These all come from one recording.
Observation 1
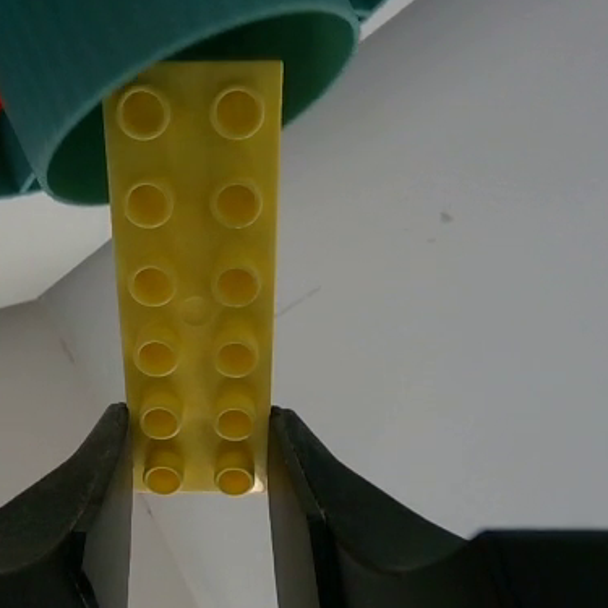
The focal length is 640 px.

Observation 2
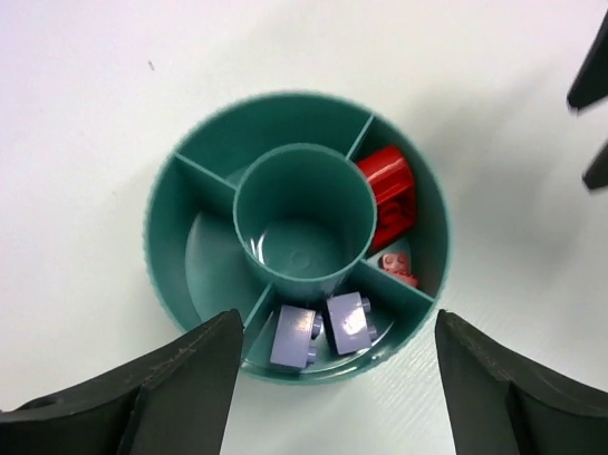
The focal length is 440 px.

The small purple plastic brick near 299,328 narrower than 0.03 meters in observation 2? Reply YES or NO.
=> YES
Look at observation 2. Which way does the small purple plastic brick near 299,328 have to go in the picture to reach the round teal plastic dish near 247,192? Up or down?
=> up
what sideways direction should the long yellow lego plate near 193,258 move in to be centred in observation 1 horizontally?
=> right
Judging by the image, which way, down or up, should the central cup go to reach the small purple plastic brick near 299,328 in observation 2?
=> down
